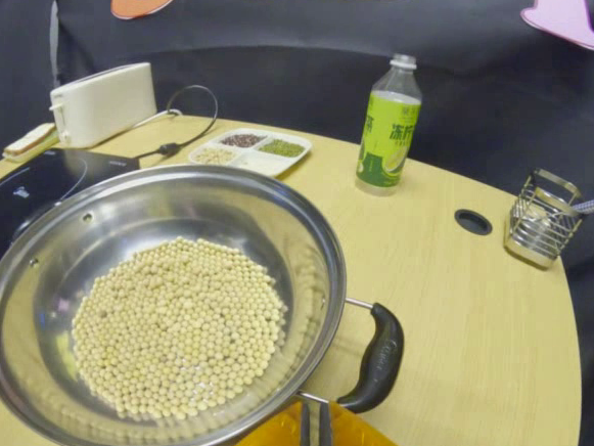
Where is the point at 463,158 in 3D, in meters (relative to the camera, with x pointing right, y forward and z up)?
(0.335, 0.602, 0.165)

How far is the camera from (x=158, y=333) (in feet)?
0.708

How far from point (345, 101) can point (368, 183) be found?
0.311 m

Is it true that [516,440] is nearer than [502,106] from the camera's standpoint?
Yes

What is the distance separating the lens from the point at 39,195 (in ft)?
1.067

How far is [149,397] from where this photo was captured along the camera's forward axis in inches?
6.74

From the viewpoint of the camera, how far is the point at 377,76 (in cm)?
58.6

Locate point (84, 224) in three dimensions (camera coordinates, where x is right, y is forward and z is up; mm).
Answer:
(-194, 255, 8)

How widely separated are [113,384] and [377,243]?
299mm

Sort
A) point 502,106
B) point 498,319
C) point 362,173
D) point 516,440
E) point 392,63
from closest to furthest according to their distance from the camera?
point 516,440 < point 498,319 < point 392,63 < point 362,173 < point 502,106

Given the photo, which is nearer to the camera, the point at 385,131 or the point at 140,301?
the point at 140,301

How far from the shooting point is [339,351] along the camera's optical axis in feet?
0.774

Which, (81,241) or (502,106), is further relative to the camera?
(502,106)

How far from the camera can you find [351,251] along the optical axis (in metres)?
0.342

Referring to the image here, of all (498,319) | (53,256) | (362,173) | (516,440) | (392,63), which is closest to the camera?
(516,440)

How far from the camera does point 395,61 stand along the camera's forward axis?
0.342 meters

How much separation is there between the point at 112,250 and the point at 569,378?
46.1 cm

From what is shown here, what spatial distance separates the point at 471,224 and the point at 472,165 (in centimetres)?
27.4

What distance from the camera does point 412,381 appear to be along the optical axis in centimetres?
21.2

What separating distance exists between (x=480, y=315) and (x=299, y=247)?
0.194 metres

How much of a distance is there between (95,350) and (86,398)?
0.155ft

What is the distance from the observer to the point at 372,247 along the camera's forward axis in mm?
349

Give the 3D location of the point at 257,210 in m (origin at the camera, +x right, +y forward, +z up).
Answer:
(-0.034, 0.276, 0.013)
